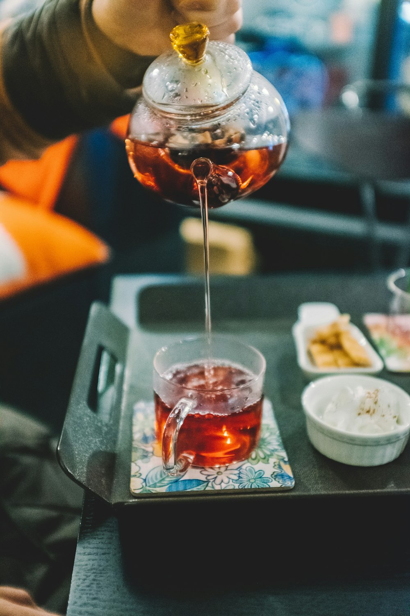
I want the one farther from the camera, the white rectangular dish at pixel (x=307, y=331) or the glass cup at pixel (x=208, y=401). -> white rectangular dish
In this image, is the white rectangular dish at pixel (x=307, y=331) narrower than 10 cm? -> yes
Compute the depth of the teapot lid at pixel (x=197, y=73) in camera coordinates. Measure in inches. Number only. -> 22
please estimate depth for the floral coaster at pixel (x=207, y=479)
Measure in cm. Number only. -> 57
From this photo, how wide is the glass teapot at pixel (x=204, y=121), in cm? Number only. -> 12
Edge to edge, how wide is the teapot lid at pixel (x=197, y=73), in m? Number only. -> 0.07
